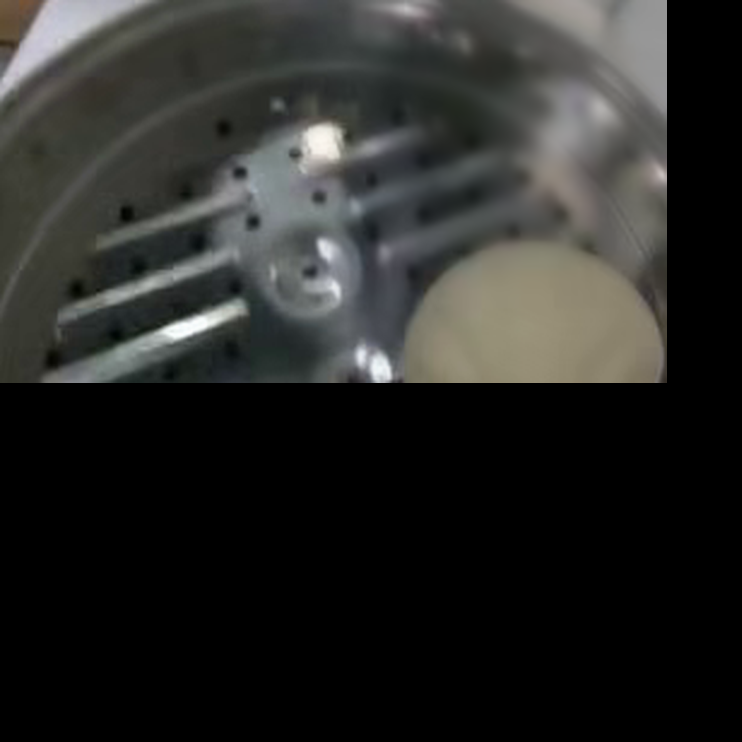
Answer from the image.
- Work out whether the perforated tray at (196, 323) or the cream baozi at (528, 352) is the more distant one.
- The perforated tray
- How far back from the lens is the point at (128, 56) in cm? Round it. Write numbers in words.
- Thirty centimetres
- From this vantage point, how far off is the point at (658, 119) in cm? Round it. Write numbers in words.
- Twenty-eight centimetres
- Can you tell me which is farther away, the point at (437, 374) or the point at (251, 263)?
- The point at (251, 263)
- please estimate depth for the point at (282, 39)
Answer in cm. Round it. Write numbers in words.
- Thirty-four centimetres
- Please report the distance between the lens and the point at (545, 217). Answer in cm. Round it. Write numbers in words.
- Thirty-four centimetres
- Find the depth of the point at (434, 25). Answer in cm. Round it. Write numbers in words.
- Thirty-one centimetres
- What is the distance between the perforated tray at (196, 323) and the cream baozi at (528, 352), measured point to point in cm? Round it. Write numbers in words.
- Seventeen centimetres
